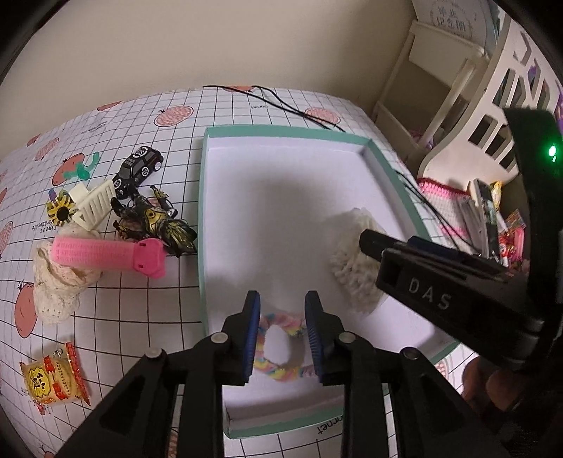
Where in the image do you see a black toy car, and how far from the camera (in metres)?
(139,169), 0.188 metres

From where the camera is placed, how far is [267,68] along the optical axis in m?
0.361

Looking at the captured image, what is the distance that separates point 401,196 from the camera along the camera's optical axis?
0.235m

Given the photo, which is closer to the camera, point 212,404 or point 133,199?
point 212,404

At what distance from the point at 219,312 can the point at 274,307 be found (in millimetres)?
44

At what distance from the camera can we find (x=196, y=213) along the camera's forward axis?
198mm

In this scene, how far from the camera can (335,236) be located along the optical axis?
0.686ft

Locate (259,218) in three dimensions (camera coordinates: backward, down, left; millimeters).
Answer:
(-203, -22, 20)

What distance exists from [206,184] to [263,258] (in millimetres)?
101

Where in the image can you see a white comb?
(93,204)

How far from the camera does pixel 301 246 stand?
0.197 m

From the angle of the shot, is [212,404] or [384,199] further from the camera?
[384,199]

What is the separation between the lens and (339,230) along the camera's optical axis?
0.214 m

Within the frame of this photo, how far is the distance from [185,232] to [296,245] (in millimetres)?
98

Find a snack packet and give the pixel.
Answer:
[54, 375]

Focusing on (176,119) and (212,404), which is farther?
(176,119)

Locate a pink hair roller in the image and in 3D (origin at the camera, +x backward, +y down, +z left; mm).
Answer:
(105, 252), at (-123, 7, 132)

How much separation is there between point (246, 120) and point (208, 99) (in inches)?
4.30

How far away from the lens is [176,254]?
0.152 m

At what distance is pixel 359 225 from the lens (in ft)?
0.614

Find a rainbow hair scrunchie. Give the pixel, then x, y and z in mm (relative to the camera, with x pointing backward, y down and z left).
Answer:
[277, 366], at (-142, 93, 2)

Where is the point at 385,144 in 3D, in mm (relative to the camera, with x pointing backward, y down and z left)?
(-337, -181, -194)
